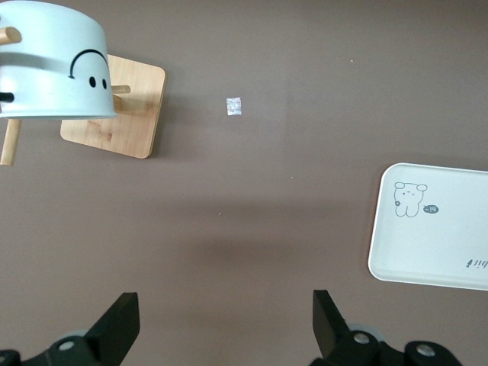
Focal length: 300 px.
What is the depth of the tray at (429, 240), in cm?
55.7
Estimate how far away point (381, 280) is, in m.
0.553
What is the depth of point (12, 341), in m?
0.580
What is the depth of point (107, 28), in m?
0.502
